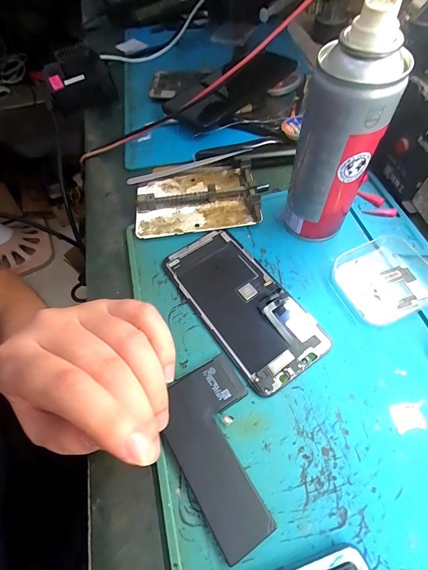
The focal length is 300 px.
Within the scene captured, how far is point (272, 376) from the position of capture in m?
0.21

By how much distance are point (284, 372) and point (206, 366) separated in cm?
5.4

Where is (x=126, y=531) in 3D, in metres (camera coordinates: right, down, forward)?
(-0.050, 0.141, 0.175)

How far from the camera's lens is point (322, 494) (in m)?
0.18

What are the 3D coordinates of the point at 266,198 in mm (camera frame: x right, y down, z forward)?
(51, -84, 296)

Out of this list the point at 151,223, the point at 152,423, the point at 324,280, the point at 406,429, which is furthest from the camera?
the point at 151,223

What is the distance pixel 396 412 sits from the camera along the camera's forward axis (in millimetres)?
195

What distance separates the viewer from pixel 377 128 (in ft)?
0.59

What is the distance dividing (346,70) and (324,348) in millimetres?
171

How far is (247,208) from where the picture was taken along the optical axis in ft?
0.93

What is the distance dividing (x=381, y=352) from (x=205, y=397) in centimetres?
12.7

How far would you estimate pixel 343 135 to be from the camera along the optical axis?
183 mm

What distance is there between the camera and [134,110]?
37.6cm

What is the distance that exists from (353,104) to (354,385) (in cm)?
17.4

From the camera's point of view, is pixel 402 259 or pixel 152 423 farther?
pixel 402 259

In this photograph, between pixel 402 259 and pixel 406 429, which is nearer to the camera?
pixel 406 429

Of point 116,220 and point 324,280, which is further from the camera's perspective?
point 116,220

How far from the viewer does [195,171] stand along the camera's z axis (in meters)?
0.32

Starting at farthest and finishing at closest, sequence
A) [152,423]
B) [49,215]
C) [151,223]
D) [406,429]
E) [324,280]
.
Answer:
[49,215] → [151,223] → [324,280] → [406,429] → [152,423]

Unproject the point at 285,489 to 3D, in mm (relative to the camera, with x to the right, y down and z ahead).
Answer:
(42, 120, 179)

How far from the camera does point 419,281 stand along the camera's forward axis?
235 mm

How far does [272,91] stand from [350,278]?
261mm

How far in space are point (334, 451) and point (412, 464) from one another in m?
0.04
